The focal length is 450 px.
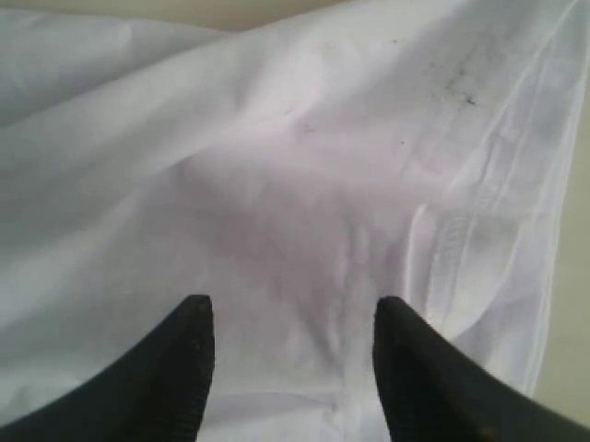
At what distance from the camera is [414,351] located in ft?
0.293

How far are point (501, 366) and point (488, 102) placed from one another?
9.8cm

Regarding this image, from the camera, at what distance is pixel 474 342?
173mm

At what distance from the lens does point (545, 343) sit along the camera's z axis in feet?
0.550

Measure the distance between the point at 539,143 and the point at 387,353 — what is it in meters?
0.102

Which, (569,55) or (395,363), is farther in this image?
(569,55)

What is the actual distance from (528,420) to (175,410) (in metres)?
0.061

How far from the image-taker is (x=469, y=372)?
81mm

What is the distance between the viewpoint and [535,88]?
6.35 inches

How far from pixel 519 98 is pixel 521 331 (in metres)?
0.085

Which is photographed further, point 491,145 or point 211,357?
point 491,145

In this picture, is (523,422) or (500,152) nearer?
(523,422)

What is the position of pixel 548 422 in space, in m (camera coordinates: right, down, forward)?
(0.037, 0.031, 0.066)

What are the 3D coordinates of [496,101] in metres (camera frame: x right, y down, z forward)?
(0.072, -0.036, 0.162)

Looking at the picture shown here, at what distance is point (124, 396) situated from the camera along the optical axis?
72mm

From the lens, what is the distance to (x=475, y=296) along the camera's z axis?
163 mm

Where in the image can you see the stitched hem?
(452, 249)

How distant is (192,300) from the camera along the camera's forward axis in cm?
11.1
